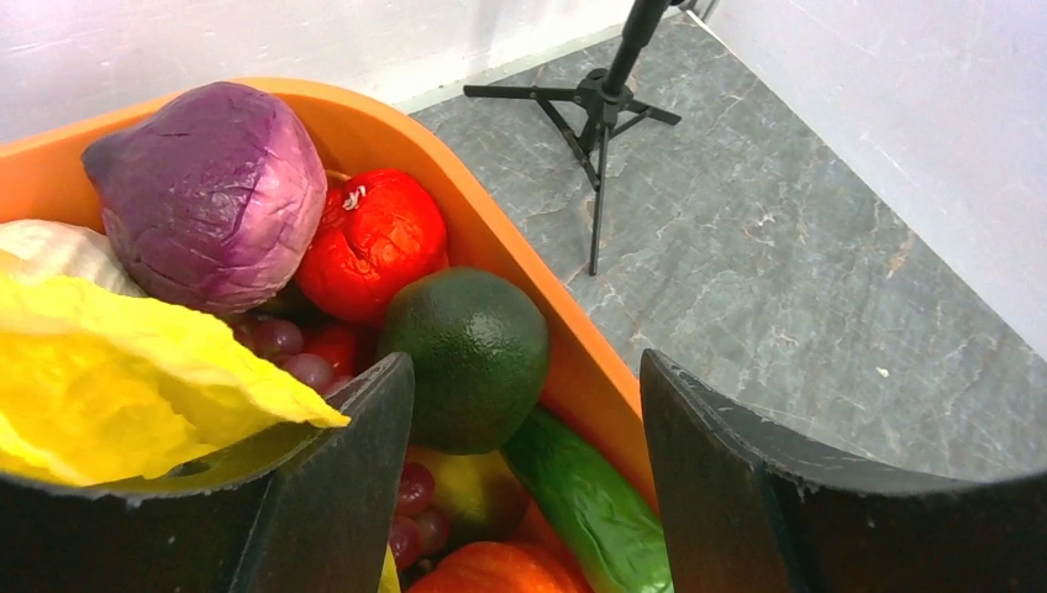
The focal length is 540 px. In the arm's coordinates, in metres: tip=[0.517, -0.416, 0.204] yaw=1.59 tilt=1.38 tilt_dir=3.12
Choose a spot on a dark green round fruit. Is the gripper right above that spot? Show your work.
Dark green round fruit: at (463, 358)
Going straight down, the gripper lands at: (520, 373)
Offset right in the picture ≈ -0.017 m
Offset up in the picture ≈ 0.002 m
Picture right, in the arm's axes = (cos(yaw), sin(yaw)) = (cos(1.59), sin(1.59)) = (-0.019, 1.000)
Picture up, in the arm's axes = (-sin(yaw), cos(yaw)) = (-1.000, -0.019)
Move = offset right · picture right + offset up · picture up = -0.017 · (-0.019, 1.000) + 0.002 · (-1.000, -0.019) = (-0.002, -0.017) m
Goal = tip + move = (0.517, -0.416) + (-0.002, -0.017) = (0.515, -0.433) m
Distance to move = √((-0.002)² + (-0.017)²) = 0.017 m
Lined up (within 0.02 m)? 0.017 < 0.02, so yes
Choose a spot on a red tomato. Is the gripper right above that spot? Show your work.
Red tomato: at (369, 240)
Going straight down, the gripper lands at: (520, 373)
Offset right in the picture ≈ -0.049 m
Offset up in the picture ≈ 0.050 m
Picture right, in the arm's axes = (cos(yaw), sin(yaw)) = (cos(1.59), sin(1.59)) = (-0.019, 1.000)
Picture up, in the arm's axes = (-sin(yaw), cos(yaw)) = (-1.000, -0.019)
Move = offset right · picture right + offset up · picture up = -0.049 · (-0.019, 1.000) + 0.050 · (-1.000, -0.019) = (-0.049, -0.050) m
Goal = tip + move = (0.517, -0.416) + (-0.049, -0.050) = (0.468, -0.466) m
Distance to move = √((-0.049)² + (-0.050)²) = 0.070 m
Lined up (within 0.02 m)? 0.070 ≥ 0.02, so no
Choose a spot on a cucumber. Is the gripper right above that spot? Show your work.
Cucumber: at (593, 507)
Going straight down, the gripper lands at: (520, 373)
Offset right in the picture ≈ 0.030 m
Offset up in the picture ≈ -0.033 m
Picture right, in the arm's axes = (cos(yaw), sin(yaw)) = (cos(1.59), sin(1.59)) = (-0.019, 1.000)
Picture up, in the arm's axes = (-sin(yaw), cos(yaw)) = (-1.000, -0.019)
Move = offset right · picture right + offset up · picture up = 0.030 · (-0.019, 1.000) + (-0.033) · (-1.000, -0.019) = (0.032, 0.031) m
Goal = tip + move = (0.517, -0.416) + (0.032, 0.031) = (0.549, -0.385) m
Distance to move = √(0.032² + 0.031²) = 0.045 m
Lined up (within 0.02 m)? 0.045 ≥ 0.02, so no
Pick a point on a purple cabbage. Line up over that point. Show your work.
Purple cabbage: at (210, 192)
Going straight down, the gripper lands at: (520, 373)
Offset right in the picture ≈ -0.086 m
Offset up in the picture ≈ 0.038 m
Picture right, in the arm's axes = (cos(yaw), sin(yaw)) = (cos(1.59), sin(1.59)) = (-0.019, 1.000)
Picture up, in the arm's axes = (-sin(yaw), cos(yaw)) = (-1.000, -0.019)
Move = offset right · picture right + offset up · picture up = -0.086 · (-0.019, 1.000) + 0.038 · (-1.000, -0.019) = (-0.036, -0.087) m
Goal = tip + move = (0.517, -0.416) + (-0.036, -0.087) = (0.481, -0.503) m
Distance to move = √((-0.036)² + (-0.087)²) = 0.094 m
Already lined up (within 0.02 m)? 0.094 ≥ 0.02, so no
